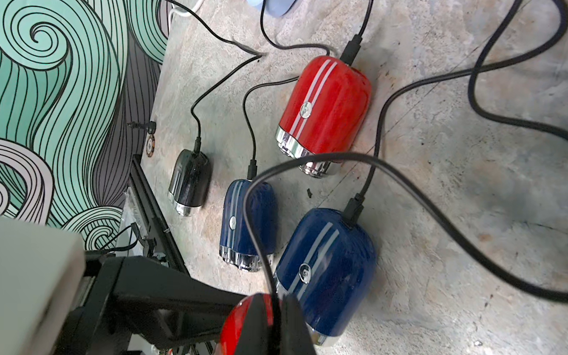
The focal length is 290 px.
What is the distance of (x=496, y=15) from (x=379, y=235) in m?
0.120

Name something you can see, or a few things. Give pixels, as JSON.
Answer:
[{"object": "black cable", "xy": [339, 157]}]

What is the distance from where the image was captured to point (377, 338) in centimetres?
17.5

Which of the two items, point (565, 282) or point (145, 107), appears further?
point (145, 107)

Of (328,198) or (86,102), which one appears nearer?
(328,198)

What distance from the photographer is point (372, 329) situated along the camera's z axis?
178mm

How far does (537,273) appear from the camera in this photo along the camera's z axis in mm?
126

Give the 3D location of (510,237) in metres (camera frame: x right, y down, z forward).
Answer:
(0.097, 0.023, 0.132)

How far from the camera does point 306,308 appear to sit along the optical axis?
0.582 ft

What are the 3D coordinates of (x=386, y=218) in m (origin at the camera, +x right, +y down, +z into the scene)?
(0.059, 0.021, 0.172)

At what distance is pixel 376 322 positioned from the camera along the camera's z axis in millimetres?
175

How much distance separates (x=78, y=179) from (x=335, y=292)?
23.43 inches

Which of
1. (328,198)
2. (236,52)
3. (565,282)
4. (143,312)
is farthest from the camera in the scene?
(236,52)

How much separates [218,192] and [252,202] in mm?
104

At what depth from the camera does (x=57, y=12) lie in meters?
0.427

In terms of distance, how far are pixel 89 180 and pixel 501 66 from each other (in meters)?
0.672

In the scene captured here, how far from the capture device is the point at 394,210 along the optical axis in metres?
0.169

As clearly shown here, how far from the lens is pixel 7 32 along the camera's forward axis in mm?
406
